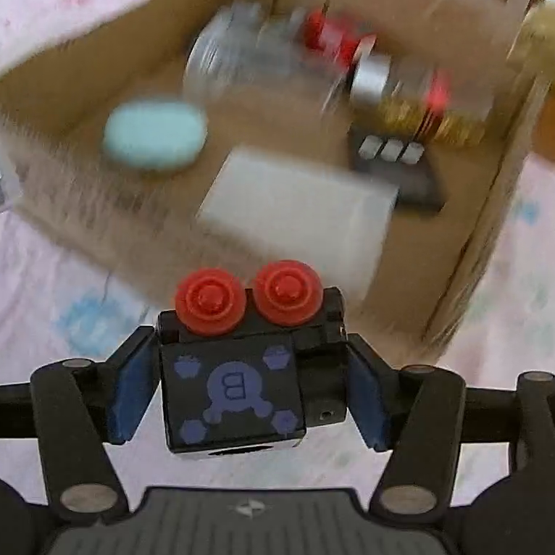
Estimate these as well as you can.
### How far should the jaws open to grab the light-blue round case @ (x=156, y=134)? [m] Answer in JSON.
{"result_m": 0.058}

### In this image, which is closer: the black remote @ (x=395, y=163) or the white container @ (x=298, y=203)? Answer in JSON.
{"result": "white container"}

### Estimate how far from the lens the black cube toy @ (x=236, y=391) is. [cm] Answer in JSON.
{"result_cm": 11.9}

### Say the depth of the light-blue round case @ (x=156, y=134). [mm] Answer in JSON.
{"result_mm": 292}

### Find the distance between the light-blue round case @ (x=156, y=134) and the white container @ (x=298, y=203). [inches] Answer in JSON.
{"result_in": 3.9}

